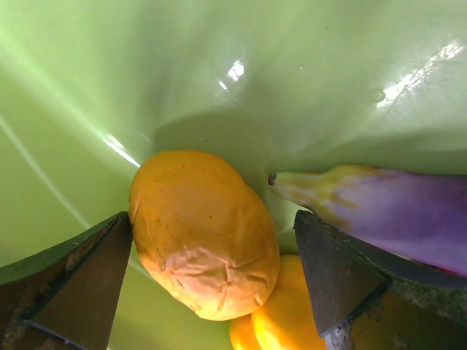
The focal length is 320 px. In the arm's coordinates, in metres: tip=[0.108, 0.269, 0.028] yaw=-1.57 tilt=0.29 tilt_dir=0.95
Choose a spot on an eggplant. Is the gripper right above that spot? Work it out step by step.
Eggplant: at (441, 219)
Spot straight below the gripper: (213, 217)
Offset right in the picture ≈ 0.086 m
Offset up in the picture ≈ 0.026 m
Picture right, in the arm's axes = (cos(yaw), sin(yaw)) = (cos(-1.57), sin(-1.57)) = (0.001, -1.000)
Picture up, in the arm's axes = (-sin(yaw), cos(yaw)) = (1.000, 0.001)
Move = offset right × picture right + offset up × picture up = 0.086 × (0.001, -1.000) + 0.026 × (1.000, 0.001) = (0.026, -0.086) m
New position = tip + move = (0.108, 0.269) + (0.026, -0.086) = (0.134, 0.183) m
Distance to move = √(0.026² + (-0.086)²) = 0.090 m
Lined up (within 0.02 m)? 0.090 ≥ 0.02, so no
